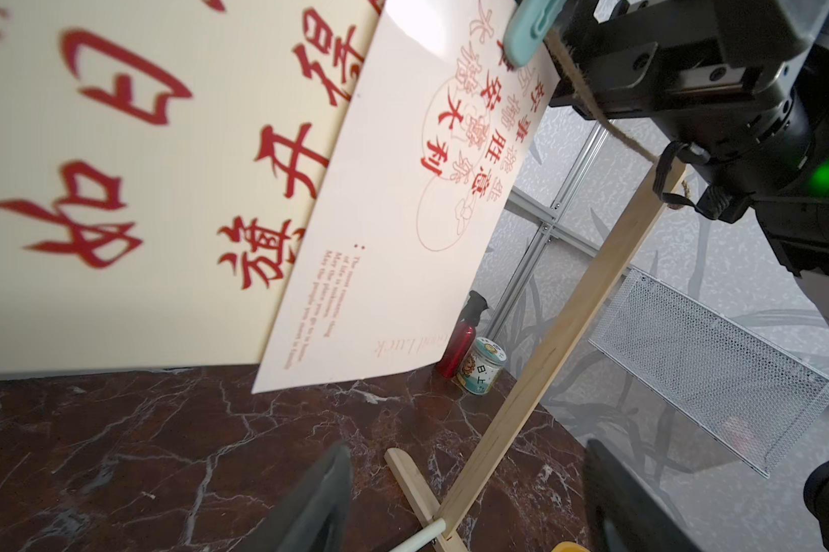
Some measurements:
the white dowel at (419, 540) offset from fingertips along pointing direction = 0.139m.
gripper line to the white dowel at (419, 540), vertical (wrist cam) = Down by 0.327m.
the white dowel at (419, 540) lateral position vs fingertips = Left by 0.050m.
